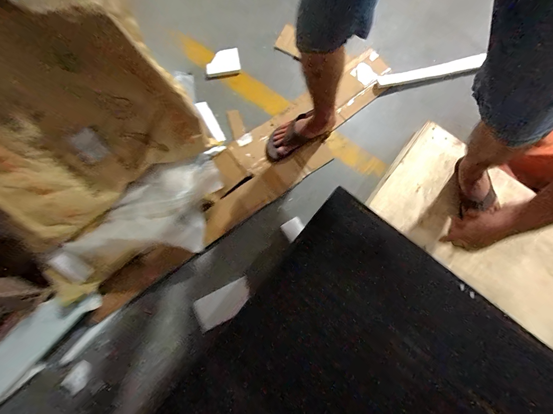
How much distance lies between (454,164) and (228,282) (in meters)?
0.799

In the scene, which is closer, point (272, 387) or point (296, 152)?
point (272, 387)

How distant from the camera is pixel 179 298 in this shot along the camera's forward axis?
0.833m

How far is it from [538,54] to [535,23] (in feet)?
0.134

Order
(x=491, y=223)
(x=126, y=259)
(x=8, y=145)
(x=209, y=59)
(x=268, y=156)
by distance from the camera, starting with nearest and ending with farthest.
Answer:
1. (x=491, y=223)
2. (x=8, y=145)
3. (x=126, y=259)
4. (x=268, y=156)
5. (x=209, y=59)

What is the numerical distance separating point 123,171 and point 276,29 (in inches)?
31.69

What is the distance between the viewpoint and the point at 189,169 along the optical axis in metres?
0.852

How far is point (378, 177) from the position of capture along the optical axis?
3.016 feet

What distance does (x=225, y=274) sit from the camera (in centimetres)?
85.4

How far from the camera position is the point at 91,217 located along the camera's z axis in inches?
30.93

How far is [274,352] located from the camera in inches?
29.37

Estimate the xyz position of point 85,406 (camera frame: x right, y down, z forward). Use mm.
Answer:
(-552, 575, 767)

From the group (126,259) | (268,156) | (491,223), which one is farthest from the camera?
(268,156)

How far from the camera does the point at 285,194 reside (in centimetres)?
91.9

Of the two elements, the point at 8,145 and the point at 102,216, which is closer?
the point at 8,145

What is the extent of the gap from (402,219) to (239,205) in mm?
513

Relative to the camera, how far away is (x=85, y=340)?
2.620 feet

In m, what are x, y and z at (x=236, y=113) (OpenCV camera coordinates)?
(-0.150, -0.357, 1.008)

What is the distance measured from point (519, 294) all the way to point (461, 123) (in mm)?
587

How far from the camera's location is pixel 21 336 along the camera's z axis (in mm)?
770

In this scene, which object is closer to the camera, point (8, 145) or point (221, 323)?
point (8, 145)

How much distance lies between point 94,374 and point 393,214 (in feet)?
3.323

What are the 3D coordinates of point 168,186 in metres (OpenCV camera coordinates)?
(-0.337, -0.064, 0.830)
